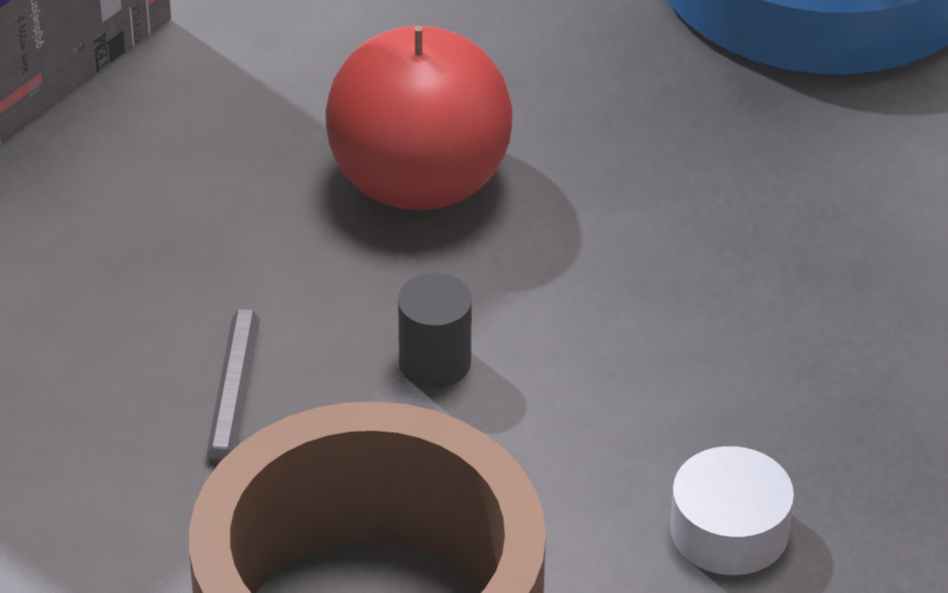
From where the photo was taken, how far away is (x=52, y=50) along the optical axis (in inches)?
43.23

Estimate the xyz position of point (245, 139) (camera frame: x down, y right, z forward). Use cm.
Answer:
(-5.2, -7.5, 110.3)

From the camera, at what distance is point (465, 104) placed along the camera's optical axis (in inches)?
41.14

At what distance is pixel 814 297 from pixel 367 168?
14.7 centimetres

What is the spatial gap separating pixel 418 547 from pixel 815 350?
0.481ft

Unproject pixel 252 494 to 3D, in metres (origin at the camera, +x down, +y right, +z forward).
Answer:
(0.056, -0.062, 0.938)

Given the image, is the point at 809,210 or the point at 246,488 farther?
the point at 809,210

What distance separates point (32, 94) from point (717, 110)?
227 mm

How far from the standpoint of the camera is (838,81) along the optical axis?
112.5cm

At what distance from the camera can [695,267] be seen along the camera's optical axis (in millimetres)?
1063

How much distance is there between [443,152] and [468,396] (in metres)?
0.079

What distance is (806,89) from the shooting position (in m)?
1.123

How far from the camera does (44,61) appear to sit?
1.097 meters

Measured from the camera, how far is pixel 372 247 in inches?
42.04

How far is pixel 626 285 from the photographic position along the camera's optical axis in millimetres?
1057

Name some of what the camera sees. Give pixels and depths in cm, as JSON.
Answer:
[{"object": "cap", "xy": [435, 330], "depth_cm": 100.6}]

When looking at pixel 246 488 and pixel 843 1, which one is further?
pixel 843 1

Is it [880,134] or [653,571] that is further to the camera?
[880,134]
